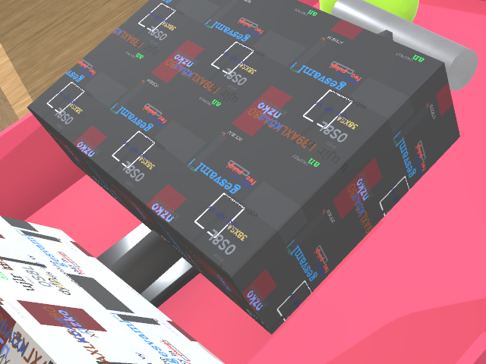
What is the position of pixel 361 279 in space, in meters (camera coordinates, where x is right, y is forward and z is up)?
(0.070, 0.457, -0.058)

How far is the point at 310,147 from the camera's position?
0.391 metres

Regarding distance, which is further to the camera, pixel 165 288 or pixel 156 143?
pixel 165 288

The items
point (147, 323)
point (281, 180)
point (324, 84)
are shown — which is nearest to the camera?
point (147, 323)

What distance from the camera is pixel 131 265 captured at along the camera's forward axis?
17.99 inches

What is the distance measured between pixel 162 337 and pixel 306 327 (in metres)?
0.139

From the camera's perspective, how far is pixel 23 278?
0.311m

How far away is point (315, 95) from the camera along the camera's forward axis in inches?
16.22

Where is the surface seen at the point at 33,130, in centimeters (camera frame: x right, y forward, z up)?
(-16.1, 58.8, 3.9)

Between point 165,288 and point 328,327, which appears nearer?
point 328,327

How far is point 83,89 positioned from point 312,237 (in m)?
0.190

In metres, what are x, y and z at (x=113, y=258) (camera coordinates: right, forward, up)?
(-0.089, 0.526, -0.053)

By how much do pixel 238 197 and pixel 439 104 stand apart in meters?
0.120

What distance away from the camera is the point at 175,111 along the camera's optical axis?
17.46 inches

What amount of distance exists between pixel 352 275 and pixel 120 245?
16.9 centimetres

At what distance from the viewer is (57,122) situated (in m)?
0.477

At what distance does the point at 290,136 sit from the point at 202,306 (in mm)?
138

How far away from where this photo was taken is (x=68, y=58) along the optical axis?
10.210 ft

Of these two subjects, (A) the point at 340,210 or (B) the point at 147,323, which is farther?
(A) the point at 340,210

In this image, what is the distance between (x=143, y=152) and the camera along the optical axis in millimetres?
433

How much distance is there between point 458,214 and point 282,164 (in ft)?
0.470

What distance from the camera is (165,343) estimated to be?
0.318m

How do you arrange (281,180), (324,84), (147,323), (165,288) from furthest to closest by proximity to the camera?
1. (165,288)
2. (324,84)
3. (281,180)
4. (147,323)
